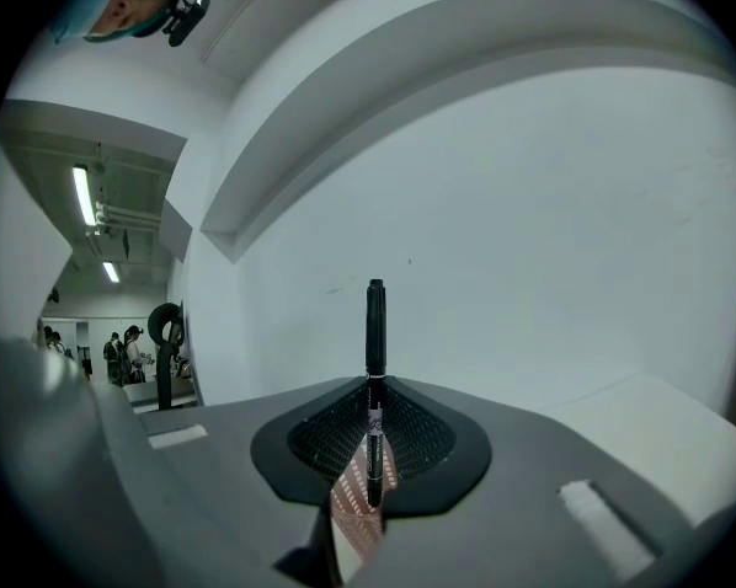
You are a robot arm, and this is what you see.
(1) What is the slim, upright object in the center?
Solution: It is a black marker pen with its cap on.
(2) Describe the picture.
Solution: A fisheye view shows a gripper with a capped black marker upright between its fingers in front of a pale wall, with people in a room in the background at left.
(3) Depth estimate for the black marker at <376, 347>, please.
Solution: Around 10.7 centimetres.
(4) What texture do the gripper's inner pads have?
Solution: They have a fine, dark mesh-like grid texture.
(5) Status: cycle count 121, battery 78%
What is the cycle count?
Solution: 121 cycles
